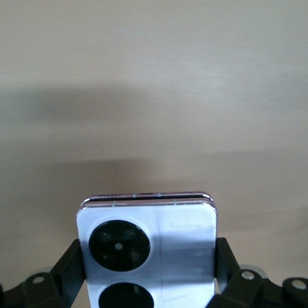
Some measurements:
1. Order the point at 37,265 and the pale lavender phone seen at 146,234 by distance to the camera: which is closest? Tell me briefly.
The pale lavender phone seen at 146,234, by the look of it.
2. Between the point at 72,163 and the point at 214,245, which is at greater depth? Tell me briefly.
the point at 72,163
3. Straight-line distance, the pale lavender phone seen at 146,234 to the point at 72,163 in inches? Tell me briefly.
approx 5.6 inches
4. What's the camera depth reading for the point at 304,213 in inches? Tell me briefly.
Roughly 10.7 inches.
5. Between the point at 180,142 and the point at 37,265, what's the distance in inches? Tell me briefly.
The distance is about 8.1 inches.
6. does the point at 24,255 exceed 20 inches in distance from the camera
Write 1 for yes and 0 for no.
0
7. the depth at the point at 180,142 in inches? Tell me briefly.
9.8 inches.
